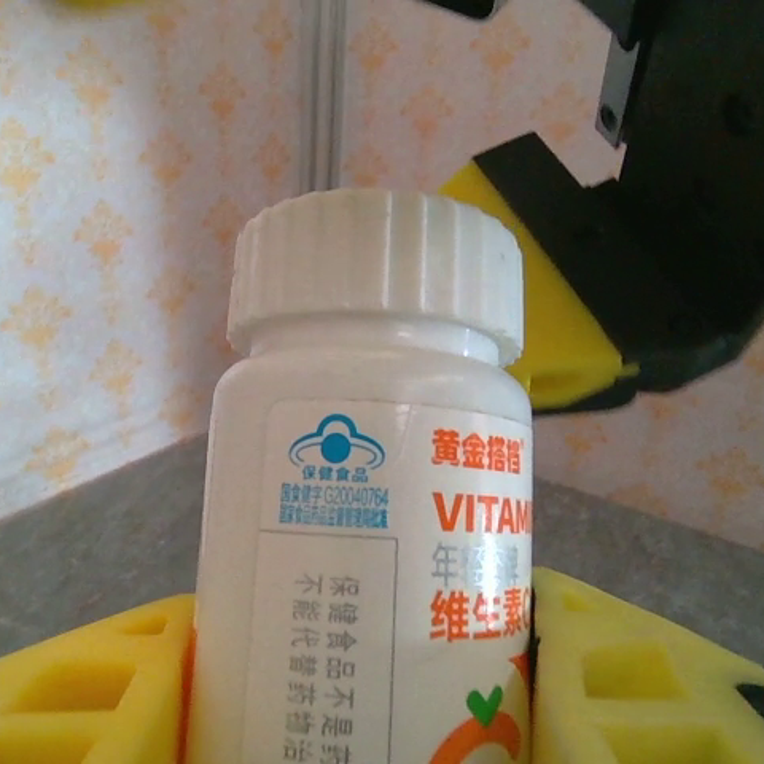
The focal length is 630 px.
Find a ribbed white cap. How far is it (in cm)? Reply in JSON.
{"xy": [349, 250], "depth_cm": 7.2}
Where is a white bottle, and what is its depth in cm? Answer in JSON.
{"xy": [363, 619], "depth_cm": 6.3}
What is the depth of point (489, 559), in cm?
6.8
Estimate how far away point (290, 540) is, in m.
0.066
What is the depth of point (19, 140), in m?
0.463
